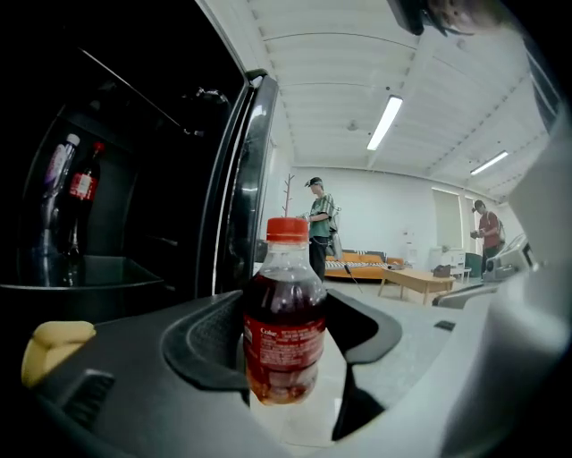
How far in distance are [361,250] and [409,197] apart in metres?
1.988

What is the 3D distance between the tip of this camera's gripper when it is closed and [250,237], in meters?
0.109

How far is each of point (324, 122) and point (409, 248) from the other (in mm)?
3231

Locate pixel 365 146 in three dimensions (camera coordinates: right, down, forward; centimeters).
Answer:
(177.0, -177.5, 246.9)

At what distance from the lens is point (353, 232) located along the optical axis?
2956 mm

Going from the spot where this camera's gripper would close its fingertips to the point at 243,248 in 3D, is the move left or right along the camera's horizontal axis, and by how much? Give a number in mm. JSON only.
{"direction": "left", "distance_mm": 68}

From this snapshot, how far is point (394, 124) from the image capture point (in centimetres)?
168.4

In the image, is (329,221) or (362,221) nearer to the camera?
(329,221)

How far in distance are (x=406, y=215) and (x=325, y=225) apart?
2.638 m

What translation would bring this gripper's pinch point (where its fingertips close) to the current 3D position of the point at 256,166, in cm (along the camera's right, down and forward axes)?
(-5.3, -14.8, 9.2)

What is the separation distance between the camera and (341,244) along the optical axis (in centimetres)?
297.3

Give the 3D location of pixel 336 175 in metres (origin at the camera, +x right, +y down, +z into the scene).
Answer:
(1.314, -1.295, 3.203)

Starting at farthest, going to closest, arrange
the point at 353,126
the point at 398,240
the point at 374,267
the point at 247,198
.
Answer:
the point at 398,240 > the point at 374,267 > the point at 353,126 > the point at 247,198

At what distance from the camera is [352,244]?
2.923 m

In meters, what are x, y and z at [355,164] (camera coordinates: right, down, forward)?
(1.801, -1.598, 3.053)

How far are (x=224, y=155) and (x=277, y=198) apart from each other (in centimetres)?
219.8

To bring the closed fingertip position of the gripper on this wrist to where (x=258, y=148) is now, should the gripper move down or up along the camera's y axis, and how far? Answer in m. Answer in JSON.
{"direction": "up", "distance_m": 0.183}

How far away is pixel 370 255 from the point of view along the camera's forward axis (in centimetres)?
265.5

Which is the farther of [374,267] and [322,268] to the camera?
[374,267]

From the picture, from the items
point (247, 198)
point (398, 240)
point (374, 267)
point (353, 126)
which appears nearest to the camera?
point (247, 198)

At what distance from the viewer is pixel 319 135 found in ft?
7.963

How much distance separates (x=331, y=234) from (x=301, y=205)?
150.7 centimetres

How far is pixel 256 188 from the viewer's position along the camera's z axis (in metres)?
0.202

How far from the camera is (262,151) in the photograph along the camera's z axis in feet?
0.685

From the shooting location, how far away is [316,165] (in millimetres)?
3246

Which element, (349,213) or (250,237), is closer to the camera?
(250,237)

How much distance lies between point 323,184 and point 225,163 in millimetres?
3372
